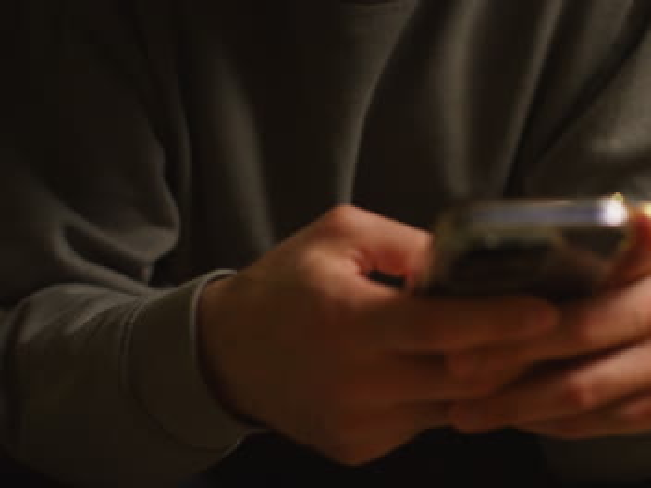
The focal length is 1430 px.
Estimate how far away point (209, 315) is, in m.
0.620
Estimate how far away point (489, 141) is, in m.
0.789
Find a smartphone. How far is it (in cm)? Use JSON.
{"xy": [528, 246], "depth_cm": 49.5}
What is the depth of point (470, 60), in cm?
78.8
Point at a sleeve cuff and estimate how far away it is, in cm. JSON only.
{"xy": [178, 370], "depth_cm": 62.0}
